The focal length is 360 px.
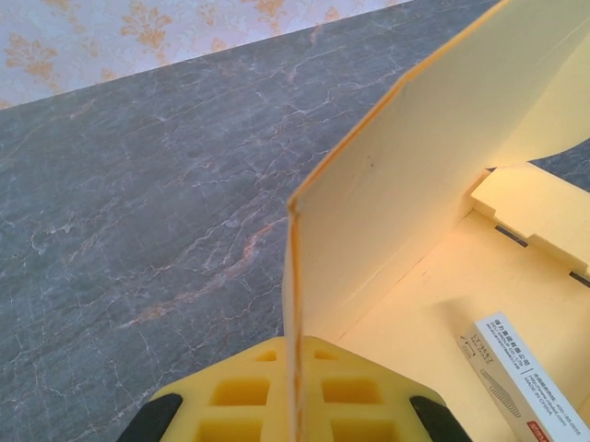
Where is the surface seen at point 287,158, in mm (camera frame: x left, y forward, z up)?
(3, 298, 52)

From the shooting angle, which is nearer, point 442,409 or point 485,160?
point 442,409

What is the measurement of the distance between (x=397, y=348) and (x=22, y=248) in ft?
0.985

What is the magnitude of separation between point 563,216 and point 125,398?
0.839 feet

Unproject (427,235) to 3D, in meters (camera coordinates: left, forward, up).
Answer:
(-0.071, 0.188, -0.007)

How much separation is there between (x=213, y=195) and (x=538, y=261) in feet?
0.734

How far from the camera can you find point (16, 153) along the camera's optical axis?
377 mm

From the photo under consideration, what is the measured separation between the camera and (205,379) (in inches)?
2.75

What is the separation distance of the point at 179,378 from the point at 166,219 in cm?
12.4

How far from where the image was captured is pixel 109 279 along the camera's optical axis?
0.858 feet

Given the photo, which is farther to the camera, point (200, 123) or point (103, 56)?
point (103, 56)

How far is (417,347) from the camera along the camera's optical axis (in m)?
0.188

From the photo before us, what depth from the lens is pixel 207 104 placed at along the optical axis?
36.3cm

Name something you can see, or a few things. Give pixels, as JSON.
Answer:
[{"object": "paper box", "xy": [415, 176]}]

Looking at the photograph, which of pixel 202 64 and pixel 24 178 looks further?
pixel 202 64

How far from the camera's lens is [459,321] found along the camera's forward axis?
0.626 ft

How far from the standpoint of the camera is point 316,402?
0.062m

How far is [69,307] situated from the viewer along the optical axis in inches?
10.01
